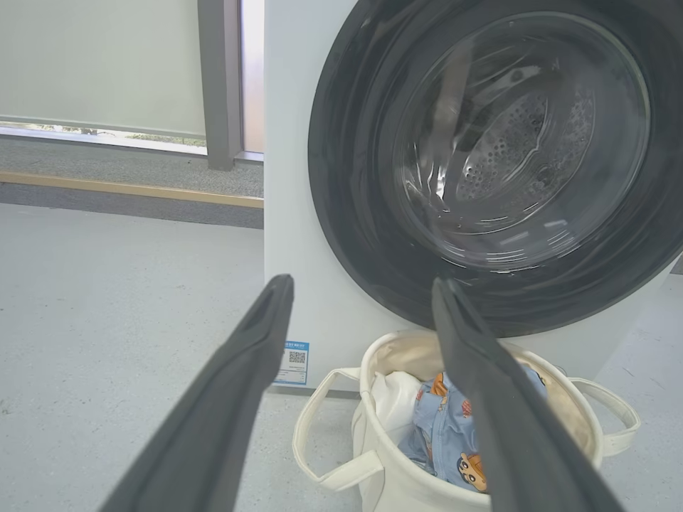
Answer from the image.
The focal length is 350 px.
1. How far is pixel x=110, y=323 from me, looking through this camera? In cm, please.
~79.9 cm
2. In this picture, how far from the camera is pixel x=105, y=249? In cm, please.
~105.5 cm
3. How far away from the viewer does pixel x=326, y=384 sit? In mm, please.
~500 mm
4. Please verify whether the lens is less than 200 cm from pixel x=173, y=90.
yes
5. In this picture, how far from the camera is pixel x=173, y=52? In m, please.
~1.206 m
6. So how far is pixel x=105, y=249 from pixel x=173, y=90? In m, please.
~0.612 m
